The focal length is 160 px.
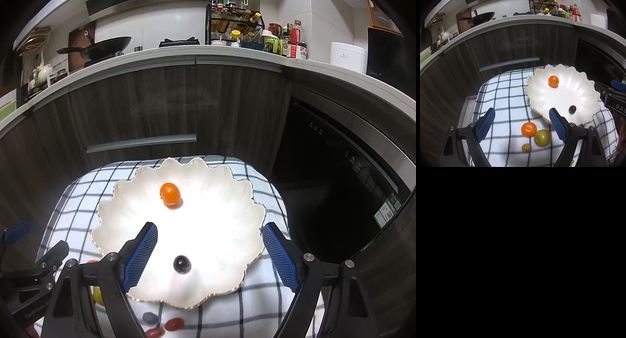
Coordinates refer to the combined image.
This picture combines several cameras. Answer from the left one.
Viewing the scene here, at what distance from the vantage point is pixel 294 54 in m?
0.496

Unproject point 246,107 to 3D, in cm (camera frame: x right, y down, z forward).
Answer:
(15.6, -30.8, 63.0)

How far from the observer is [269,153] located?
808 millimetres

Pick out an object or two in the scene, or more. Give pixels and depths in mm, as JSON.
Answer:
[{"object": "dark grape", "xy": [182, 264], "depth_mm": 210}, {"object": "white scalloped bowl", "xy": [220, 221], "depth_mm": 296}]

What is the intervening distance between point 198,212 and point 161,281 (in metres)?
0.152

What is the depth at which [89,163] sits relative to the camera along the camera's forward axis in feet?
2.282

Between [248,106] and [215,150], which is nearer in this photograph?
[248,106]

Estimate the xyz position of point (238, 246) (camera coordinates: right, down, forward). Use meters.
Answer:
(0.046, 0.107, 0.240)

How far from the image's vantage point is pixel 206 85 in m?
0.552

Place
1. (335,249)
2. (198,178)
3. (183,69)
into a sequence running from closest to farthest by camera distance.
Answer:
(198,178) → (335,249) → (183,69)

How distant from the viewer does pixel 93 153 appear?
0.662 metres

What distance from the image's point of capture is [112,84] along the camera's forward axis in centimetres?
47.5

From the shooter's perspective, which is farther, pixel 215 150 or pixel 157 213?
pixel 215 150

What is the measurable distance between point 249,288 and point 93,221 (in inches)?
13.31

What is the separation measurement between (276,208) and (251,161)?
53.6 cm

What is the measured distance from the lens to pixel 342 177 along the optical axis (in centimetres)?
35.5

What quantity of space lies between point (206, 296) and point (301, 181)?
0.593m

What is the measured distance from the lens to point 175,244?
0.846ft
